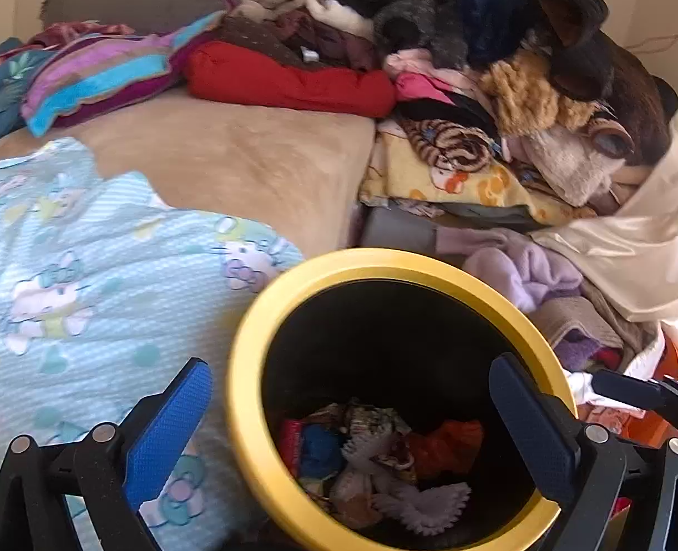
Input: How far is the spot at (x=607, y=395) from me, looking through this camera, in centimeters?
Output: 16.6 cm
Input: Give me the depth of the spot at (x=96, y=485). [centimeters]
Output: 4.7 cm
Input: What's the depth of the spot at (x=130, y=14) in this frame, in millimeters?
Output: 1001 mm
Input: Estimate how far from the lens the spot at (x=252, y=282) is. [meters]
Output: 0.295 m
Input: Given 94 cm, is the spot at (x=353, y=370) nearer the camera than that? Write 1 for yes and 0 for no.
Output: 1
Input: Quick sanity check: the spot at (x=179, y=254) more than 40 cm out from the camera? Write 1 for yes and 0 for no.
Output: 0
